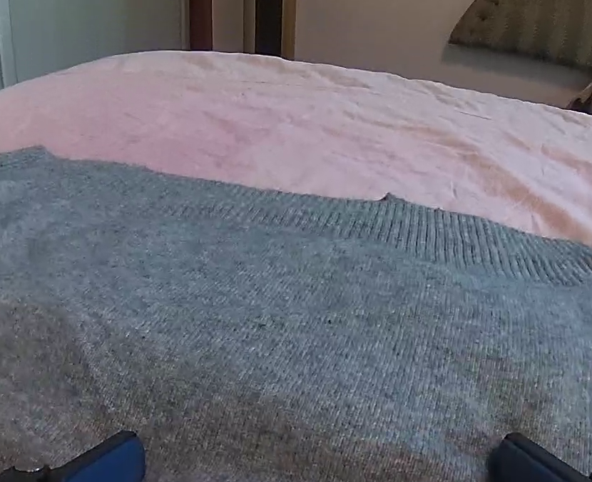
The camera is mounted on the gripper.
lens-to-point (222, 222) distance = 243 millimetres.
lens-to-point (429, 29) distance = 1264 millimetres.
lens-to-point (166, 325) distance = 160 millimetres.
